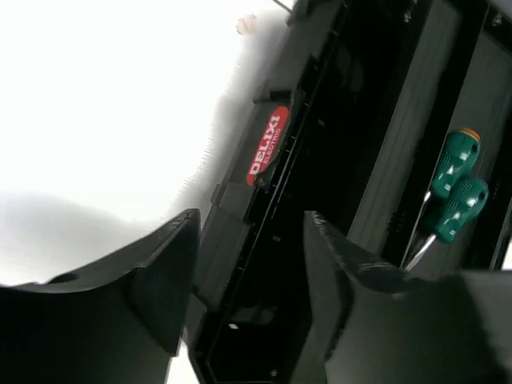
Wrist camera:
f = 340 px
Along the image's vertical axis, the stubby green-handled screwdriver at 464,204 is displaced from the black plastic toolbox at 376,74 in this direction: down.
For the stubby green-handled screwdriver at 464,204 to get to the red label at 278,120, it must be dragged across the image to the left.
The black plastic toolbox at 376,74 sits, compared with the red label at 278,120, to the right in the photo.
